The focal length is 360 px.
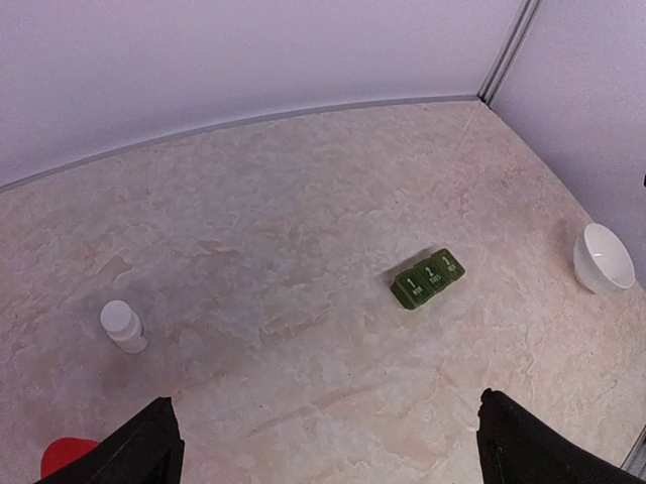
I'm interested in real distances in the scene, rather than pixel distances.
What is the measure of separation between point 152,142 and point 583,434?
72.2cm

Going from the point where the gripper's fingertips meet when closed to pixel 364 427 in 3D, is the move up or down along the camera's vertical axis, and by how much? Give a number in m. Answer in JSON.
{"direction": "down", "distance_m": 0.121}

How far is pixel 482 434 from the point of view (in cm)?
9.0

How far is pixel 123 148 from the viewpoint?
0.47 m

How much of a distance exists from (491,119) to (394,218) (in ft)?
1.41

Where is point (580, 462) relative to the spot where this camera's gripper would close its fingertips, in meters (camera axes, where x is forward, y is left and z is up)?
(-0.044, -0.052, 0.005)

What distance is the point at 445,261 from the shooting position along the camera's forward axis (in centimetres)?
40.0

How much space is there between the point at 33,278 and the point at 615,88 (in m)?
0.99

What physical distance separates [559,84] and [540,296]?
50.5 centimetres

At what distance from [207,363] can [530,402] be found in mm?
355

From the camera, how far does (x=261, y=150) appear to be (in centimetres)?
49.1

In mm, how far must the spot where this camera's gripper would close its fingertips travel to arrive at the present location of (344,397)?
242

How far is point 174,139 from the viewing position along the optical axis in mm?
501

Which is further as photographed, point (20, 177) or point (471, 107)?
point (471, 107)

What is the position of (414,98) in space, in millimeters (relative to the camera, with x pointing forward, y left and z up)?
(688, -188, 301)

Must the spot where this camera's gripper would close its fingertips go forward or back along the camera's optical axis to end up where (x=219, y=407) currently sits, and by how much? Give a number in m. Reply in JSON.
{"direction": "forward", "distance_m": 0.195}

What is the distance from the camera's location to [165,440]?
8.5cm

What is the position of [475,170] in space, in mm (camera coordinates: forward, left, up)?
(559, -257, 121)

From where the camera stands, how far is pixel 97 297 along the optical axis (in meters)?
0.32

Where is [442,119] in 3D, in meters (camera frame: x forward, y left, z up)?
(0.638, -0.229, 0.238)

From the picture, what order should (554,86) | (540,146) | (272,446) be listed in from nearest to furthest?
(272,446) < (554,86) < (540,146)

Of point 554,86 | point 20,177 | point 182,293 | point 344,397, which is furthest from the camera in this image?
point 554,86

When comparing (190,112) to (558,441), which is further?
(190,112)

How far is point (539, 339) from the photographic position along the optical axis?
1.267 ft

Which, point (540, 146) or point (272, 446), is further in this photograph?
point (540, 146)

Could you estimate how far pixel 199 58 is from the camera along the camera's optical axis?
1.426 ft

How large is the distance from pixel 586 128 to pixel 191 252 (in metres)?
0.77
